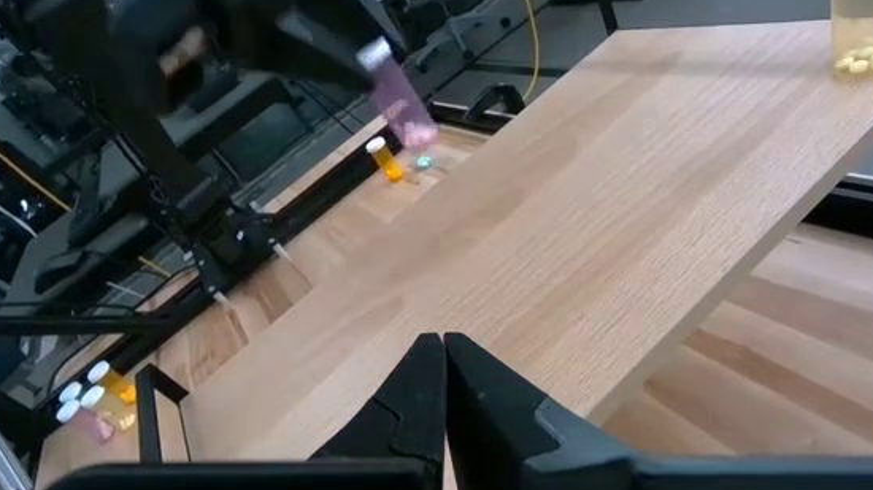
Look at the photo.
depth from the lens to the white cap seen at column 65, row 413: 59.0 cm
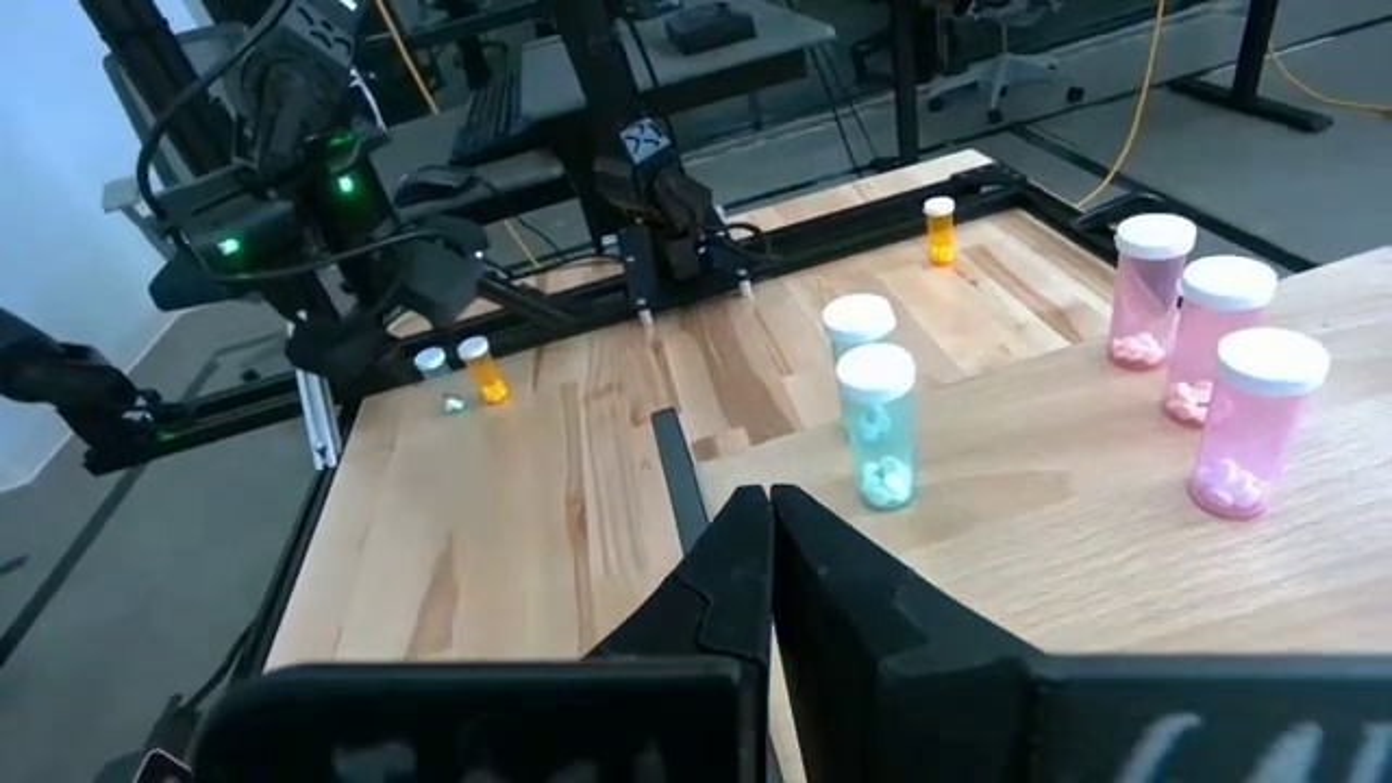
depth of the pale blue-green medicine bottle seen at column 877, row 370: 24.1 cm
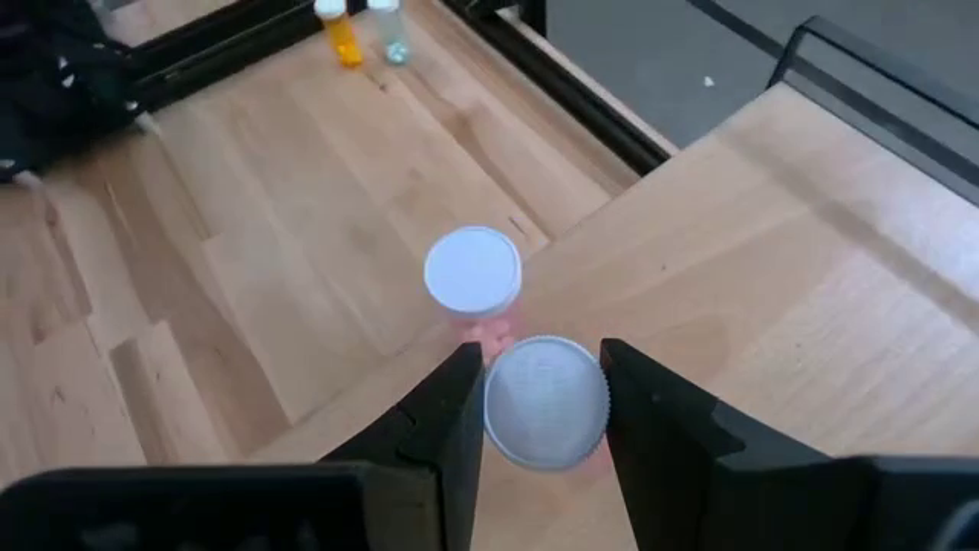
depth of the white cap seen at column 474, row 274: 13.3 cm
